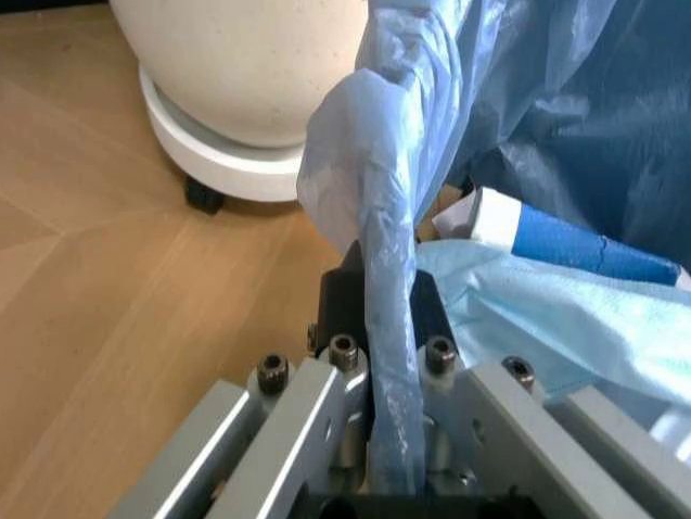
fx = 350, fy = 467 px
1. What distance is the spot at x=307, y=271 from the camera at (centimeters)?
The spot at x=307, y=271 sits about 53.4 cm away.
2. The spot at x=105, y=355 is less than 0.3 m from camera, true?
No.
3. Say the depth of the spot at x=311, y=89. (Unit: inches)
15.4 in or so.
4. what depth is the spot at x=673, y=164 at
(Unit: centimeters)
Somewhere near 16.9 cm.
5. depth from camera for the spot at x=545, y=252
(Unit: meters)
I'd say 0.174 m.
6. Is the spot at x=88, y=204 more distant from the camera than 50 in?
No.
